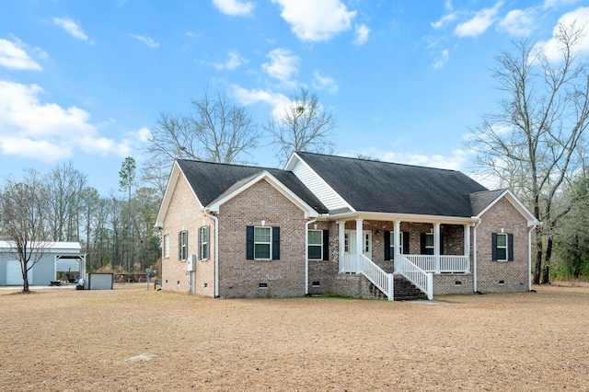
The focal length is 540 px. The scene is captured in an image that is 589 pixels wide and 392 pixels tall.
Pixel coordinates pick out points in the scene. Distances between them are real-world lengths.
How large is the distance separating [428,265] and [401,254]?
3.96 feet

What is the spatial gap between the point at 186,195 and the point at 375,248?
8.43 metres

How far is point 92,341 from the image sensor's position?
32.6ft

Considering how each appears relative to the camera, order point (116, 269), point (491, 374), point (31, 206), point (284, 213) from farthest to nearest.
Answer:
point (116, 269) → point (31, 206) → point (284, 213) → point (491, 374)

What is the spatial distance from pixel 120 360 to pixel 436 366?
4.73 meters

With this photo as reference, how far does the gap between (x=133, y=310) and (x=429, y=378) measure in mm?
10841

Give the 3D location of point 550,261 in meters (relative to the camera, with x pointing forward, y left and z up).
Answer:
(39.12, -18.59, -4.77)

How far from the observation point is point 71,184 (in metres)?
51.1

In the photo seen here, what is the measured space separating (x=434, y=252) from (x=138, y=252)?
40.1 metres

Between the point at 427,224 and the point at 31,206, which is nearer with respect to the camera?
the point at 427,224

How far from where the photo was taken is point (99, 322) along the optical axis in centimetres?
1280

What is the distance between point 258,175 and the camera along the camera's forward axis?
66.9 feet

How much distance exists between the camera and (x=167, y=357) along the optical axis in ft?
27.5

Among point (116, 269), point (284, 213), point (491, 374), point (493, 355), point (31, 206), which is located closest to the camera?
point (491, 374)

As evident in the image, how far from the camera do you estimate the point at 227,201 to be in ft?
65.0

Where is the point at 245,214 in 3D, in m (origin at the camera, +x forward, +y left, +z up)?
(20.12, 1.84, -0.70)

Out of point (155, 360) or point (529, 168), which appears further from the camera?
point (529, 168)

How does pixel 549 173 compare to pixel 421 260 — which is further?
pixel 549 173

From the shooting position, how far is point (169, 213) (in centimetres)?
2608

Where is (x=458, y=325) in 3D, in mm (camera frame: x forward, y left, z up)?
(12602, -3839, -3021)

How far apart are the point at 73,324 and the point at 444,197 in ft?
58.0

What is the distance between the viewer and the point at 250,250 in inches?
790

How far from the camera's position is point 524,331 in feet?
37.9
